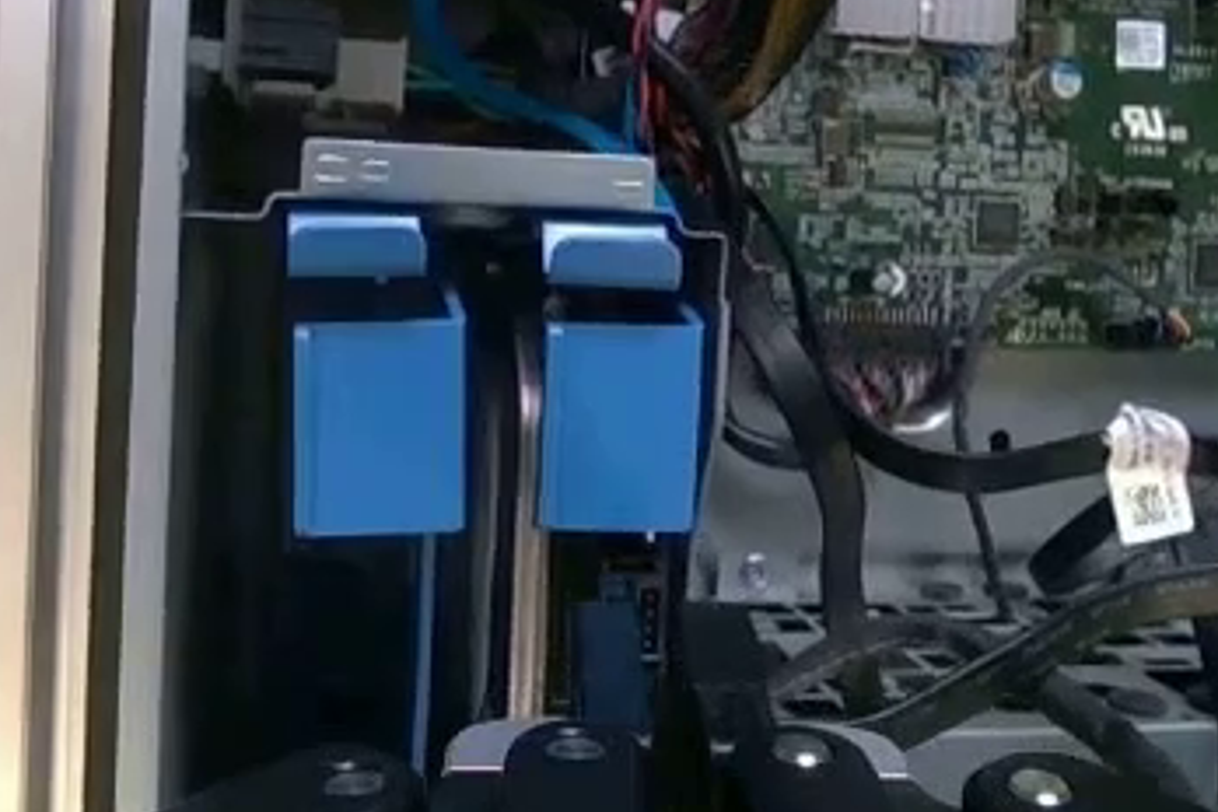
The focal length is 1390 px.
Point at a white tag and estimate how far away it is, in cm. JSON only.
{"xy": [1146, 470], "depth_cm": 21.4}
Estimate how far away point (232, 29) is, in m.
0.178
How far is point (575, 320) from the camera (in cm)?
17.3
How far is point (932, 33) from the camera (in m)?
0.315
